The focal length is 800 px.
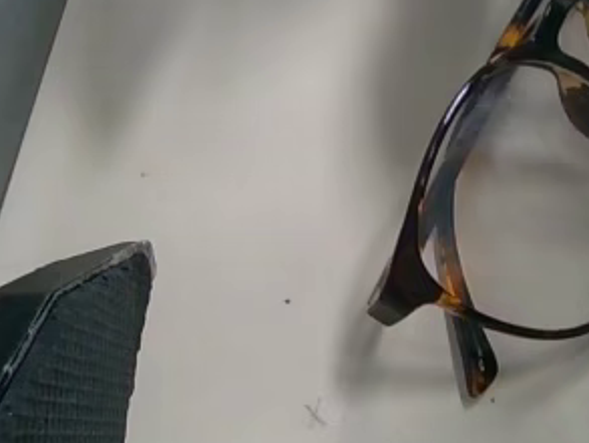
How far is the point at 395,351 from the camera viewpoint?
144 mm

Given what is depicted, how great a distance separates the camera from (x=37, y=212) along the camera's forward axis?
0.18 m

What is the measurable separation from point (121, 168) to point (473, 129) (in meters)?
0.08

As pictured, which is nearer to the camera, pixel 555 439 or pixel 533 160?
pixel 555 439

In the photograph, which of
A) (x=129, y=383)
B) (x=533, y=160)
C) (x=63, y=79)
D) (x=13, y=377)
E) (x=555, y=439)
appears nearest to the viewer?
(x=13, y=377)

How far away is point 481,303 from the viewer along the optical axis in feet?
0.47

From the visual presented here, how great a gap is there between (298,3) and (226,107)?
3.5 centimetres

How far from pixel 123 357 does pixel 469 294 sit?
0.07 metres

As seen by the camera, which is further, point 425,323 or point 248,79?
point 248,79

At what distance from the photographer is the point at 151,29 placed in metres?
0.20

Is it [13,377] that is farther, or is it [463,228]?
[463,228]

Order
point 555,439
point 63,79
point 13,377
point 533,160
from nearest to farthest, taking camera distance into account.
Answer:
point 13,377 → point 555,439 → point 533,160 → point 63,79

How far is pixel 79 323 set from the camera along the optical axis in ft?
0.27

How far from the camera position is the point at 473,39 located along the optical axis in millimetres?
177

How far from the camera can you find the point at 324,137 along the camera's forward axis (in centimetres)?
17.3

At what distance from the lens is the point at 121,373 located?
9.2cm

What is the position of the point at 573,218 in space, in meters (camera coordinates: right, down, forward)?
(0.054, -0.001, 0.149)

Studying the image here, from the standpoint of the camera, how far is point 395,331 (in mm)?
146

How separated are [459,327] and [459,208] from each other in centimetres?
2.5

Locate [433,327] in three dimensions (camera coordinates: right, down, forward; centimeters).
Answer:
(2.5, 1.9, 14.5)

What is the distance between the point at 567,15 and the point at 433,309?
0.07 meters

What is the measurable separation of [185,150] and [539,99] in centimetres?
7.9

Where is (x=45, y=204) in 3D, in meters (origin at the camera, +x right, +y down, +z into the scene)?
(-0.056, -0.004, 0.183)
